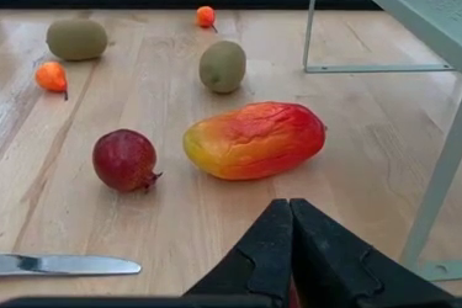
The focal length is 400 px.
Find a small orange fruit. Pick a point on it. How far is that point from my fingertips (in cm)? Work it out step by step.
Where the fingertips would meet: at (287, 212), depth ≈ 10.9 cm
Small orange fruit: at (51, 74), depth ≈ 43.8 cm
Ahead = object depth − fingertip depth = 43.8 − 10.9 = 32.9 cm
Right of the fingertips ≈ -23.1 cm
Down from the fingertips ≈ -9.7 cm
Straight-line distance = √(ahead² + right² + down²) = √(32.9² + (-23.1)² + (-9.7)²) = 41.4 cm
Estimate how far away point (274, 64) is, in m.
0.532
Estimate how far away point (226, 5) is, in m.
0.709
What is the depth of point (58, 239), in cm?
28.2
